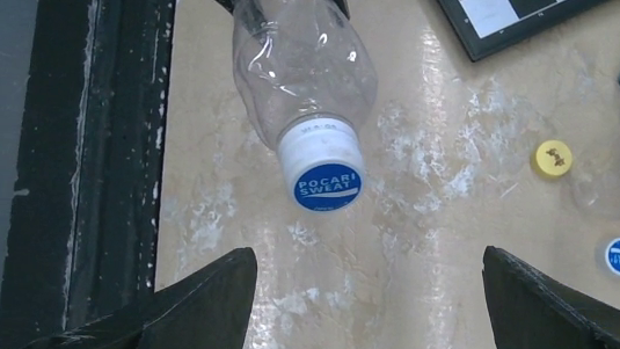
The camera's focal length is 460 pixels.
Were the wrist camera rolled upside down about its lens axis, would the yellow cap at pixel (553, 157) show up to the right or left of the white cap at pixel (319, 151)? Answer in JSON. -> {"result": "left"}
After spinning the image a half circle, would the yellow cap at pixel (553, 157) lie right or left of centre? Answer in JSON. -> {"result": "left"}
